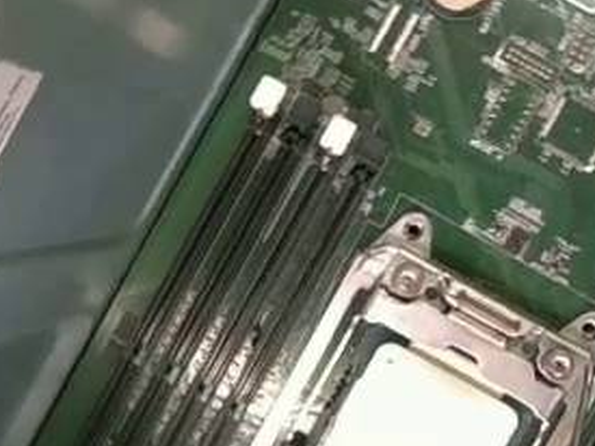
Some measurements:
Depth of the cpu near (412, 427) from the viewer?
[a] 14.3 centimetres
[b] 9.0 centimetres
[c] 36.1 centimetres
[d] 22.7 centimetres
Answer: [d]
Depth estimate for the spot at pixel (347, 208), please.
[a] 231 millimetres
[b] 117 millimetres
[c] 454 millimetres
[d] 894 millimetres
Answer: [a]
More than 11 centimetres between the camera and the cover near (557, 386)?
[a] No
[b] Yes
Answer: [b]
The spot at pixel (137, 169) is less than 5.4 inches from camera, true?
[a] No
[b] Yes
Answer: [a]
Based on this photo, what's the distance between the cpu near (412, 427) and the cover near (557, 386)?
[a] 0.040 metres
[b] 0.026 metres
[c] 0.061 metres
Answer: [a]
